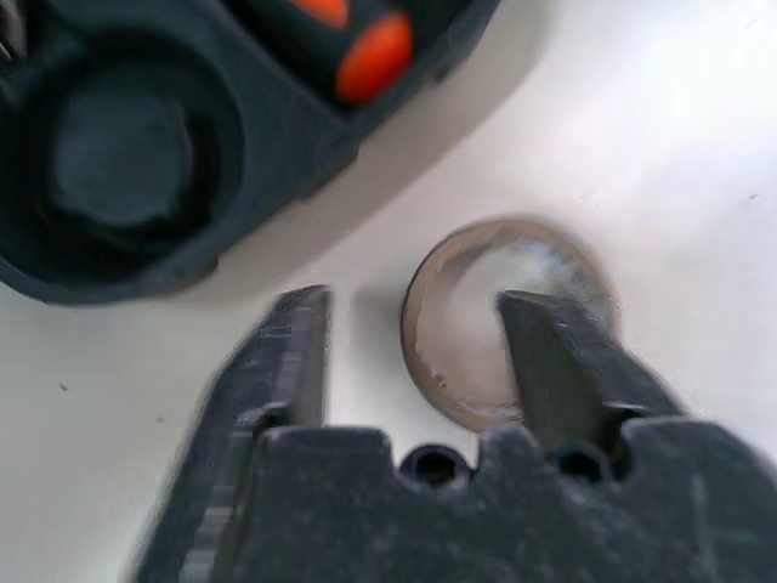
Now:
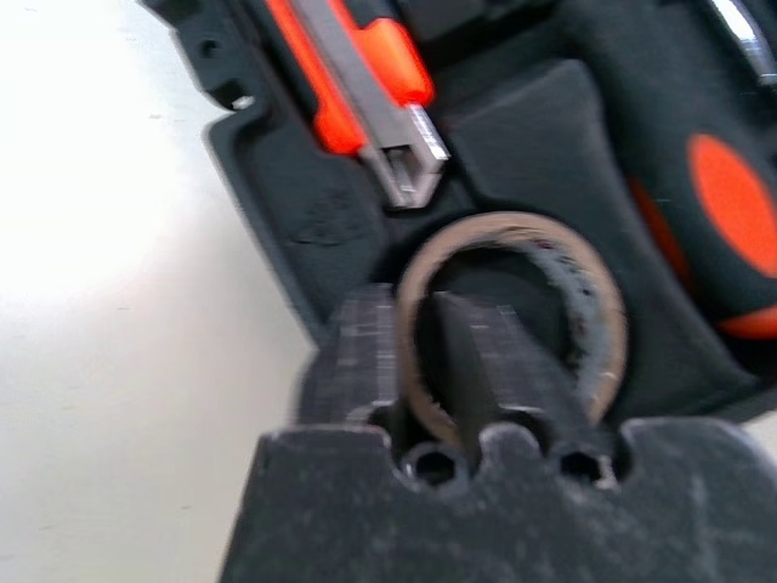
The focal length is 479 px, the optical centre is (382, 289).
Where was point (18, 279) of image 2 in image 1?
out of view
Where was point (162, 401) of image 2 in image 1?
out of view
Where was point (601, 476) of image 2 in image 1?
on the gripper
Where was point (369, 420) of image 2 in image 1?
on the gripper
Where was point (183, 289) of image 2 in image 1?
out of view
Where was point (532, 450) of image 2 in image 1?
on the gripper
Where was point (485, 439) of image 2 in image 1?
on the gripper
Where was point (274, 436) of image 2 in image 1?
on the gripper
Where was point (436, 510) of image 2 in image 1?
on the gripper
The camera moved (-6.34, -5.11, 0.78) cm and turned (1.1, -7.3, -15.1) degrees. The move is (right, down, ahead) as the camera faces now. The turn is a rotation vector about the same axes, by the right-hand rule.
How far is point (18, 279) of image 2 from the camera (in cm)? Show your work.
Same point in image 1: out of view, so can't triangulate
Depth ~ 13.6 cm
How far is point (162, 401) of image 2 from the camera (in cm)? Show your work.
Same point in image 1: out of view, so can't triangulate
Depth ~ 13.0 cm
